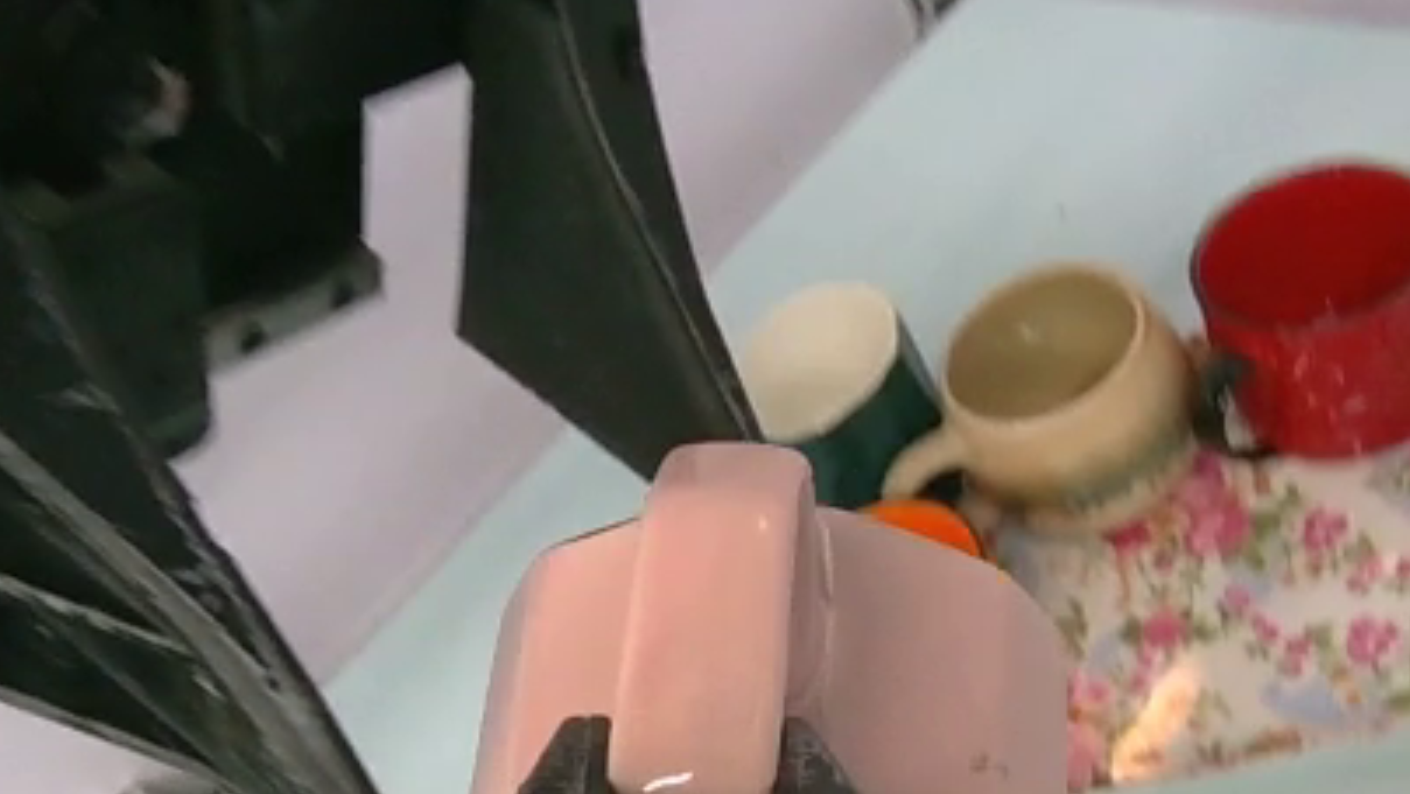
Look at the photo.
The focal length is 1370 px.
In camera coordinates, the mug at (1065, 341) has a depth of 0.566m.
To grasp the mug at (1065, 341), the gripper must open about 0.098m.
